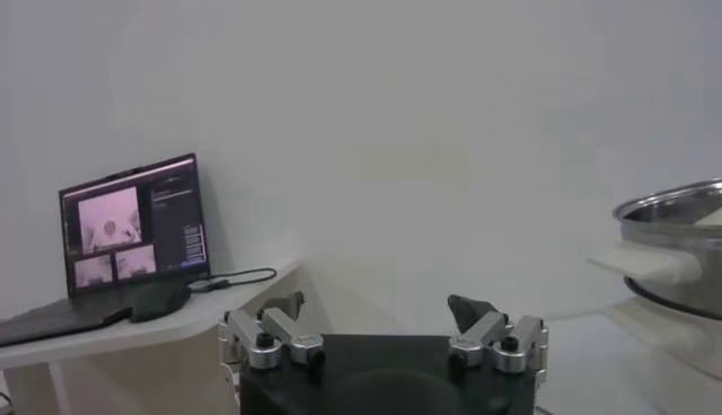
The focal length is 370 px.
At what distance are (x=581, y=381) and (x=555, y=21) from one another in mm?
563

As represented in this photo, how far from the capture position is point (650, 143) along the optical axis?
0.606 m

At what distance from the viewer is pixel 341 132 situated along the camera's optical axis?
71.8cm

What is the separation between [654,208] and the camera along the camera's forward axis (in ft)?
1.395

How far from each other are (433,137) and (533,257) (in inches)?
11.00

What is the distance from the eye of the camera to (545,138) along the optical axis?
0.641m

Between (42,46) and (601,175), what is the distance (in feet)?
4.003

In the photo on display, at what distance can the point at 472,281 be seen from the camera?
2.241 ft

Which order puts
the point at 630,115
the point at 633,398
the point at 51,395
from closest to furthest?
the point at 633,398 < the point at 630,115 < the point at 51,395

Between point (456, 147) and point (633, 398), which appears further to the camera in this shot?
point (456, 147)

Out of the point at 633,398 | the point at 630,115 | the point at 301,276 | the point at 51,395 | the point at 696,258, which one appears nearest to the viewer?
the point at 696,258

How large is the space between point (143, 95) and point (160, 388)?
2.146 feet

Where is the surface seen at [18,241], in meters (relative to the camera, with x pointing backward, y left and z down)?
(-0.906, 0.849, 0.081)

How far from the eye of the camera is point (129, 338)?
0.442 metres

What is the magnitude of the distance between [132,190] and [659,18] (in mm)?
1034

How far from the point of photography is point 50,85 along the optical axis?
2.828 feet

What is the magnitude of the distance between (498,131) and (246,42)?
525mm

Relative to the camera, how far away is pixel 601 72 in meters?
0.615

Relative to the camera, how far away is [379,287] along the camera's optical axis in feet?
2.364

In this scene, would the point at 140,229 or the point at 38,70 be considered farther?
the point at 38,70

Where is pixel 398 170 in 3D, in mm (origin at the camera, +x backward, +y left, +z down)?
(-699, -67, -72)

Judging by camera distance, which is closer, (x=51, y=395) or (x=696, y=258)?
(x=696, y=258)

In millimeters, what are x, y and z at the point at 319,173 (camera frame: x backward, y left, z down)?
(-732, 85, -71)
